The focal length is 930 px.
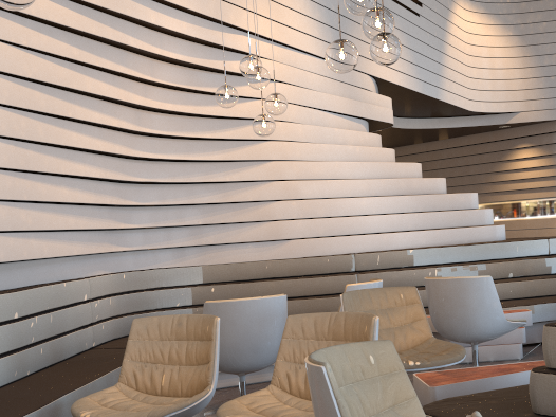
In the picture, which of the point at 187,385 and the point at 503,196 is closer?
the point at 187,385

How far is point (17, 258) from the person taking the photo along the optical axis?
18.5 feet

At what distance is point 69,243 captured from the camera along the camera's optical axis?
651 cm

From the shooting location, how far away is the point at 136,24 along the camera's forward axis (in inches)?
266

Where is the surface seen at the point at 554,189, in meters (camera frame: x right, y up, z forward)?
(4.81, 0.32, 16.10)

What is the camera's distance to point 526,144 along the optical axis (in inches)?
638

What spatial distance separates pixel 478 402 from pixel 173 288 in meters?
4.48

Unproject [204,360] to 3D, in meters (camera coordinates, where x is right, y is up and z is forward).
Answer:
(-0.36, -0.75, 4.60)

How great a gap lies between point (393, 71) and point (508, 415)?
8247 millimetres

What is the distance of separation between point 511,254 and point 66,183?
4787 millimetres

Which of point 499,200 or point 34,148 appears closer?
point 34,148

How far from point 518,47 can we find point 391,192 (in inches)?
283

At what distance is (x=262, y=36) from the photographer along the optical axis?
8.37 metres

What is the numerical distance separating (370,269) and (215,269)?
1479 millimetres

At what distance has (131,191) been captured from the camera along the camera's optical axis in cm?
748

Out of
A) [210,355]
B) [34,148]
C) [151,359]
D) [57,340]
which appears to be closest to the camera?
[210,355]

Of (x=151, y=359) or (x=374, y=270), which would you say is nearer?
(x=151, y=359)

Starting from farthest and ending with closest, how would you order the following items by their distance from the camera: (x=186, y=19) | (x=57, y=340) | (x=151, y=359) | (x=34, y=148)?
(x=186, y=19), (x=57, y=340), (x=34, y=148), (x=151, y=359)

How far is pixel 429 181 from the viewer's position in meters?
9.73

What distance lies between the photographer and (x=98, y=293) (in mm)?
7223

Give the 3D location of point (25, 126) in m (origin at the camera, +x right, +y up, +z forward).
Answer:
(-1.51, 0.49, 5.68)

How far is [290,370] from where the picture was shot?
14.2 feet

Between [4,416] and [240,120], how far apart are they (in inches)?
169
